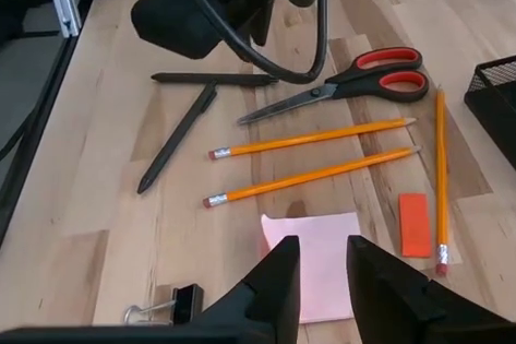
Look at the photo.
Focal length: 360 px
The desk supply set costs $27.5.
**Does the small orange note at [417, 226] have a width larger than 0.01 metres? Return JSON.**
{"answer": true}

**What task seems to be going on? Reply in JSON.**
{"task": "handling or tidying stationery on a desk"}

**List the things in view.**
There are pencils, black pens, scissors, pink and orange sticky notes, a binder clip, part of a black mesh holder, a black cable and a black gripper.

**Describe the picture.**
A black gripper reaches over a wooden tabletop scattered with office supplies.

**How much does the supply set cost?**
The supply set costs $27.5.

